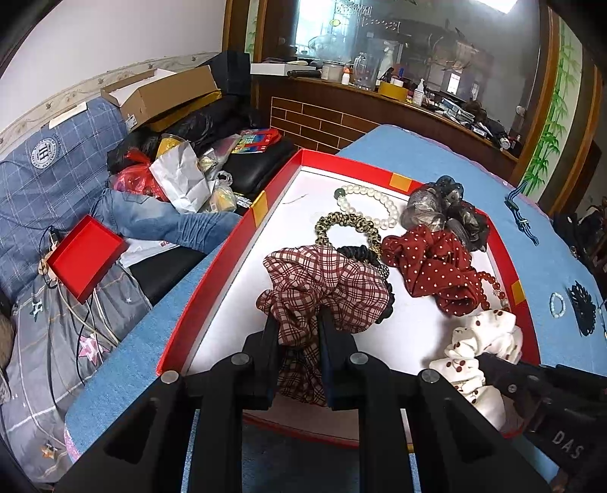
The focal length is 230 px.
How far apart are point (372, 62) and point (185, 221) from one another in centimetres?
85.8

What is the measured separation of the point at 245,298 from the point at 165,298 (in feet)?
0.21

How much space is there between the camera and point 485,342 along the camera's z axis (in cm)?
10.1

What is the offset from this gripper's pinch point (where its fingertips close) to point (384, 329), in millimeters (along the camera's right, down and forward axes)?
(55, 15, 12)

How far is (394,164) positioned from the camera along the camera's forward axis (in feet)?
1.20

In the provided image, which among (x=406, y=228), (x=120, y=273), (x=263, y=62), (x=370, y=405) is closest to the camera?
(x=370, y=405)

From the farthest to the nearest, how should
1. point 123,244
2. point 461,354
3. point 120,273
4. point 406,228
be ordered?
point 123,244 > point 120,273 > point 406,228 > point 461,354

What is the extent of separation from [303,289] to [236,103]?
105.8cm

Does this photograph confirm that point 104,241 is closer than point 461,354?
No

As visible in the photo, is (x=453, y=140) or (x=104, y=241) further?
(x=453, y=140)

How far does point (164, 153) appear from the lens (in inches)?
21.65

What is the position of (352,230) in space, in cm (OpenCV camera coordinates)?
(4.6, -2.1, 20.4)

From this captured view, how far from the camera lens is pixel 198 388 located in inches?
2.63

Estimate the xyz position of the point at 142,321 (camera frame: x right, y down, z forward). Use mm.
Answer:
(-113, 48, 133)

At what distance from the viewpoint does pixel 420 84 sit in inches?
22.86

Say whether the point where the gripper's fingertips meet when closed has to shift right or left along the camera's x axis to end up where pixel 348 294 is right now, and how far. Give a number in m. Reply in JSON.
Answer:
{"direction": "right", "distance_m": 0.026}

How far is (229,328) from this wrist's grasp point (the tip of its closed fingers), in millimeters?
45

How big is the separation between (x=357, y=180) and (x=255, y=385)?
250 mm

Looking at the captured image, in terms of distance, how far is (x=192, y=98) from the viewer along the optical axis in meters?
0.65

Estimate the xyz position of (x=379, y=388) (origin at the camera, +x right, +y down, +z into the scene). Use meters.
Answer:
(0.025, 0.043, 0.062)

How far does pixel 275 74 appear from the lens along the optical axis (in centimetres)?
77.8

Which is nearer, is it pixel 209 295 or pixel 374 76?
pixel 209 295

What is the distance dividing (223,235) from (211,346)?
0.60 m

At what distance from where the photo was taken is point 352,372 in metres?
0.07

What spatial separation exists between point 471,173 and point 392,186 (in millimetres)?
391

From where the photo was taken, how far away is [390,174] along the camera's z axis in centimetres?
25.1

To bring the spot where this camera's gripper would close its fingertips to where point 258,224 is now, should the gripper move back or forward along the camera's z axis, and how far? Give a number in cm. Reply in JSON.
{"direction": "forward", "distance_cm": 5.0}
